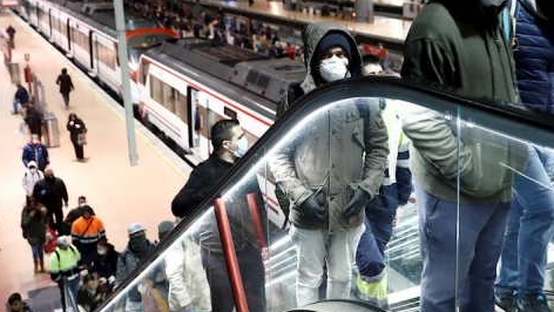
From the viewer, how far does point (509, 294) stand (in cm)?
311

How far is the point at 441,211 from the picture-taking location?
2976 millimetres

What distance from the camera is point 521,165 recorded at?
100 inches

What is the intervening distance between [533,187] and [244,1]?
57804 mm

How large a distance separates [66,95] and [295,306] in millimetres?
20265

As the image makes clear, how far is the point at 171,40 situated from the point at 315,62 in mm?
16347

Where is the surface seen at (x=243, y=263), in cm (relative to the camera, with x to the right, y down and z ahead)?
(-20, 66, 468)

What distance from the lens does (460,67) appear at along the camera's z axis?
332 centimetres

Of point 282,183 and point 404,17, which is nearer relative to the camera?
point 282,183

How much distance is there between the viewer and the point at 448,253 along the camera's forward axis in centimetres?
297

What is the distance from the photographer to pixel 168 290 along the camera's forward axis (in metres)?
5.87

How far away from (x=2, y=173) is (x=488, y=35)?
16.1 meters

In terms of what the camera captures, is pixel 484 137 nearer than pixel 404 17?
Yes

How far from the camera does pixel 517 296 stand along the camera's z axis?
125 inches

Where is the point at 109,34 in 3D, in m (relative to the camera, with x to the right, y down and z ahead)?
(-5.45, -3.98, 24.80)

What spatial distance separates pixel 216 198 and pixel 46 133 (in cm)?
1625

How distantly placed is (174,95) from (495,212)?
15.9 metres

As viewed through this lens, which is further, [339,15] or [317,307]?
[339,15]

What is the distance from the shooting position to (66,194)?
1375 cm

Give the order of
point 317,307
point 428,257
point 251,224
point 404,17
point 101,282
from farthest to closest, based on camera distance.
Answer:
1. point 404,17
2. point 101,282
3. point 251,224
4. point 317,307
5. point 428,257

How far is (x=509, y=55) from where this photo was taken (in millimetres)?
3622

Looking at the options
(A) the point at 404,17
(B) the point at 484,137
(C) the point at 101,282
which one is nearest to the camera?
(B) the point at 484,137

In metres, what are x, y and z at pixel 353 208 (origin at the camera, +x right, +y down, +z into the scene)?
(0.38, 0.26, 3.72)
